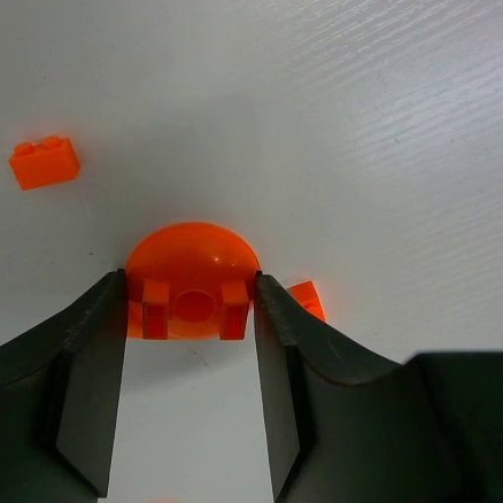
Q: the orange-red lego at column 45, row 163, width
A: Maybe 0.5 in.
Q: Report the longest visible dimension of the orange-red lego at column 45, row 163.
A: 0.7 in.
